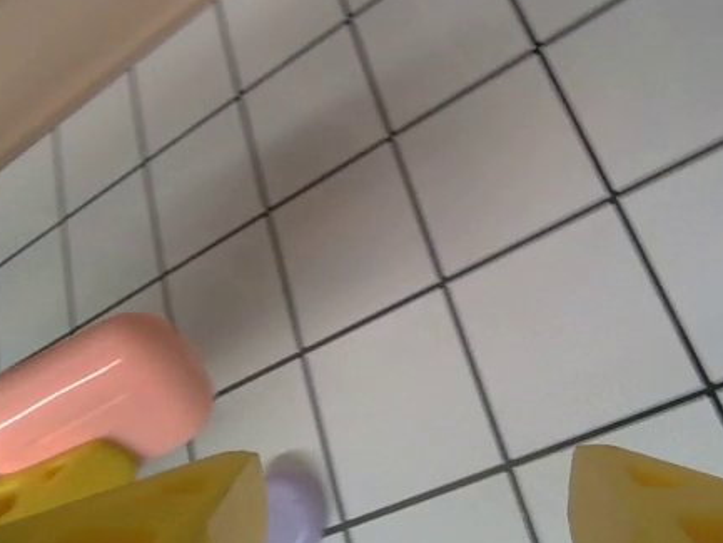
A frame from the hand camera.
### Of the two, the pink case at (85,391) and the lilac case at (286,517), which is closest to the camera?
pink case

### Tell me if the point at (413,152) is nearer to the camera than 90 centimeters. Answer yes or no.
Yes.

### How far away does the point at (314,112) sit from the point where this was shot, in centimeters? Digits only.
43.8

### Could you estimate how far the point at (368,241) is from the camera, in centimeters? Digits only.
39.3

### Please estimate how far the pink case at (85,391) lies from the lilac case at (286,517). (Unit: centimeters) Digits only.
23.1

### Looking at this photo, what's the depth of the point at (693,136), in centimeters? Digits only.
30.3

